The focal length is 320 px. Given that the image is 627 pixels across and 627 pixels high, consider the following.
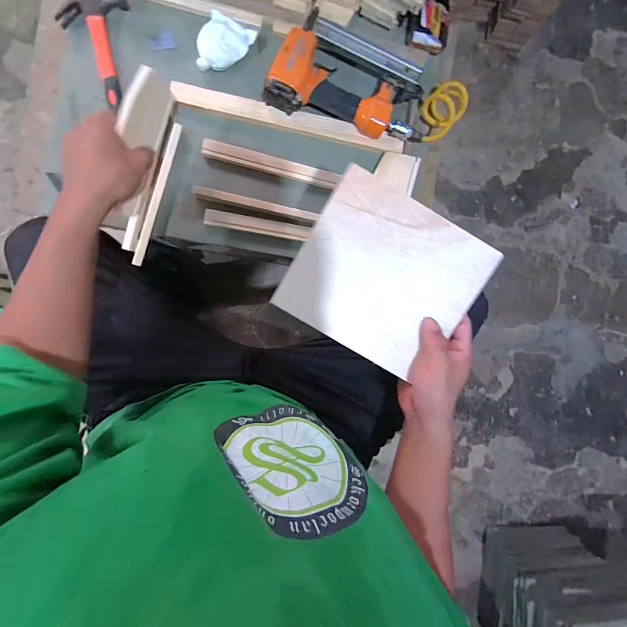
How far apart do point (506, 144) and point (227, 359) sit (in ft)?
4.004

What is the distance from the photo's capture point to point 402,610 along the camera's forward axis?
22.3cm

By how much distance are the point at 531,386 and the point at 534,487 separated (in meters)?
0.339

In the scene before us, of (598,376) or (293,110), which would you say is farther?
(598,376)

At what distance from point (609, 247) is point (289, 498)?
148.8 cm

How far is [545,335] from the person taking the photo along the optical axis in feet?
3.774

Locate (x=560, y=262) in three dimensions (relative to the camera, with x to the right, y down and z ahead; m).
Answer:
(0.888, -0.190, 1.153)

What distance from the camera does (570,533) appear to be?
3.827ft

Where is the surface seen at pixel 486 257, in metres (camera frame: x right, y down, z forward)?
(0.203, -0.067, 0.376)

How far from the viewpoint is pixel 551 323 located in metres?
1.162

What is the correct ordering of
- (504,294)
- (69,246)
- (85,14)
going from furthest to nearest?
1. (504,294)
2. (85,14)
3. (69,246)

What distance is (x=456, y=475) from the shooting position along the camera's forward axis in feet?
3.745

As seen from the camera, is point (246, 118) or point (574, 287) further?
point (574, 287)

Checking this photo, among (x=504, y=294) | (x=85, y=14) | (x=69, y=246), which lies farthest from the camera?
(x=504, y=294)

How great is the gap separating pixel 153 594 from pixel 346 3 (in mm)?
750

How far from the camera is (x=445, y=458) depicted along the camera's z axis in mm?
381

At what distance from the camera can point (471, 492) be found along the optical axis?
1.143 m

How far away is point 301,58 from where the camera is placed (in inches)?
18.10

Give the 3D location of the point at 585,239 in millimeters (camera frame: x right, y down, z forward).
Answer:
(988, -275, 1158)

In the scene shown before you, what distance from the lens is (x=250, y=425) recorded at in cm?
37.2

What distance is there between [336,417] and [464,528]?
3.157 ft

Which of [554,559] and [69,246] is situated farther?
[554,559]

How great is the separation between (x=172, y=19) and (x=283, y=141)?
24.6 cm
